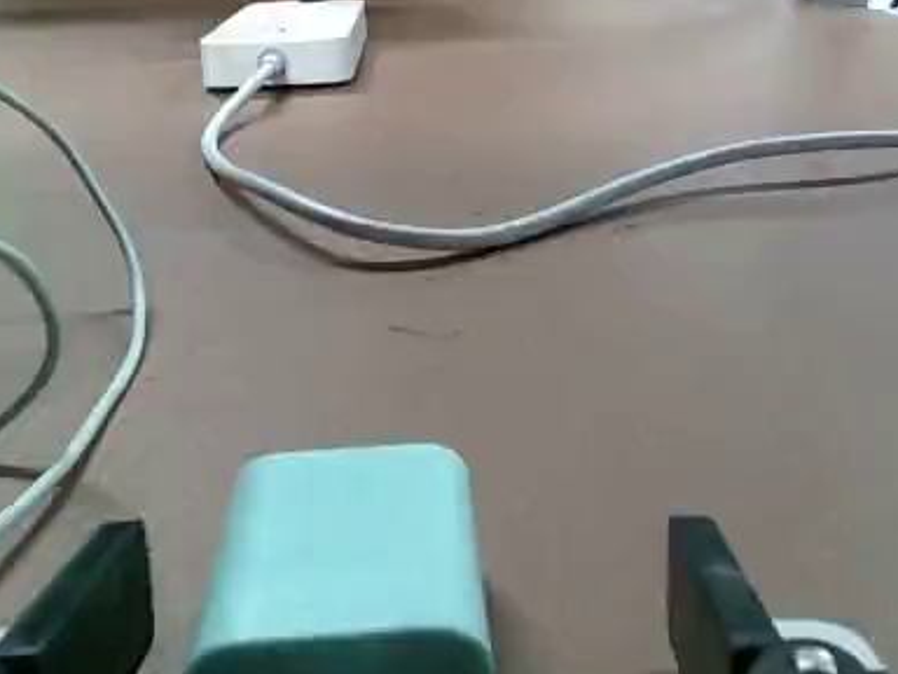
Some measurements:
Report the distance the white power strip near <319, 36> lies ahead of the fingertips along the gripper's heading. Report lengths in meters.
0.381 m forward.

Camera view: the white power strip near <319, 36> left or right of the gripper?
Left, that's it.

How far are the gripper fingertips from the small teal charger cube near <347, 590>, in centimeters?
About 3.0 cm straight-line.

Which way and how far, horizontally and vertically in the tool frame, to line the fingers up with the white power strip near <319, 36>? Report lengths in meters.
Move the gripper 0.077 m left and 0.111 m up.

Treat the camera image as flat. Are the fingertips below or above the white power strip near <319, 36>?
The fingertips appear below the white power strip near <319, 36> in the camera image.

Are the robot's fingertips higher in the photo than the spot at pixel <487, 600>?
Yes.

